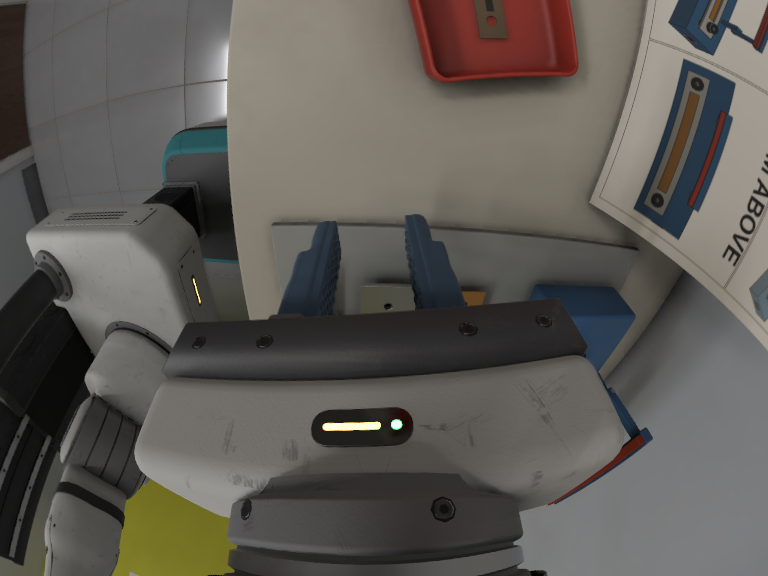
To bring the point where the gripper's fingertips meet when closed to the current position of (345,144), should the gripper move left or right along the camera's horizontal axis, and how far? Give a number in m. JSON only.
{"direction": "left", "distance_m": 0.020}

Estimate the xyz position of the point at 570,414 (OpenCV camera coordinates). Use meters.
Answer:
(0.037, 0.025, 0.050)

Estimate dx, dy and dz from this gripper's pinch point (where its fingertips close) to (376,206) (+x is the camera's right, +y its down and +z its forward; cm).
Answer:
(0.1, -3.3, 6.6)

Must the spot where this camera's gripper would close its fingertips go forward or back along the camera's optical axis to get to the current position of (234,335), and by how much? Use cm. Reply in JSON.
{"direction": "back", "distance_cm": 8.6}

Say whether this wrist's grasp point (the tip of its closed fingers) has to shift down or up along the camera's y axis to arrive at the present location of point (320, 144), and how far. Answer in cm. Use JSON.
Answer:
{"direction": "up", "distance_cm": 7.1}

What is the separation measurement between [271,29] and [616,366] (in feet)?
1.952

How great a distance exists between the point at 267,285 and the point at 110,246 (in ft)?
0.678

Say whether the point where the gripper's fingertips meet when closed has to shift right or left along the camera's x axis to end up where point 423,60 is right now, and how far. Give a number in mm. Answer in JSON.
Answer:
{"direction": "right", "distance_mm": 31}

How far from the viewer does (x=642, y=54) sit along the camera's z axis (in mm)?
130

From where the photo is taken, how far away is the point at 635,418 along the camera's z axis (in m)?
0.328

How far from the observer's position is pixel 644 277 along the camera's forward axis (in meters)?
0.278

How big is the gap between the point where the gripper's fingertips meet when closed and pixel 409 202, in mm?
78

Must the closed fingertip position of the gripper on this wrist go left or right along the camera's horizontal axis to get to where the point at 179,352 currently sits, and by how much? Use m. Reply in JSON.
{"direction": "left", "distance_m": 0.050}

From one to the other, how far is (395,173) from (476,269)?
107mm

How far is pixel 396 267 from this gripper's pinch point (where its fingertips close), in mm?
94

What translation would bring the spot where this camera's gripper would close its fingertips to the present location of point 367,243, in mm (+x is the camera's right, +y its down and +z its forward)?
(-7, -6, 77)

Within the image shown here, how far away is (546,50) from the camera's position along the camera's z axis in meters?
0.148

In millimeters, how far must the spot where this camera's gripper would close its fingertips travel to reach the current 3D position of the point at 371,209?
74

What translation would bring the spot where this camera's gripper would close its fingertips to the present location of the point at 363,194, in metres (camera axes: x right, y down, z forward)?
(-0.009, -0.041, 0.060)

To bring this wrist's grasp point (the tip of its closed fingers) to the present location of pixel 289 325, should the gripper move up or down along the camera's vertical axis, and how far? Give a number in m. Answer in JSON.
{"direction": "down", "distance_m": 0.038}
